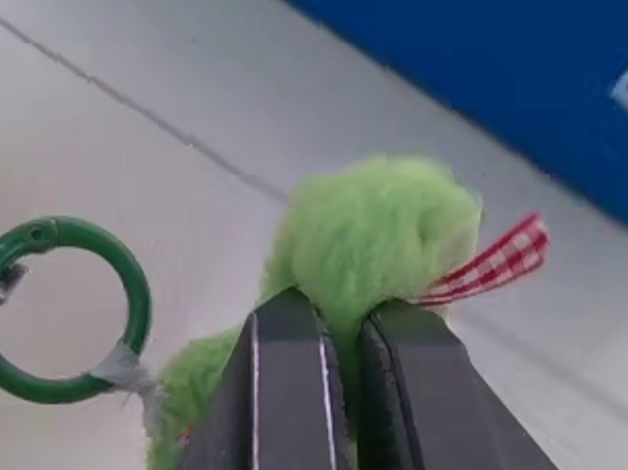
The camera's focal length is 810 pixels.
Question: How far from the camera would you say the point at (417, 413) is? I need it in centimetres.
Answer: That's 7 centimetres.

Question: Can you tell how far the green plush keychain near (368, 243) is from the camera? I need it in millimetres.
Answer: About 91 millimetres.

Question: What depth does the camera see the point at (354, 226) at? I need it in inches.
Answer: Depth: 4 inches.

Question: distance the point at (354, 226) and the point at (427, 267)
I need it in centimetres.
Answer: That's roughly 1 centimetre.

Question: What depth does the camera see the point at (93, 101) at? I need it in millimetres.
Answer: That's 292 millimetres.

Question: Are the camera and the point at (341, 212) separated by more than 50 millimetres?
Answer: Yes

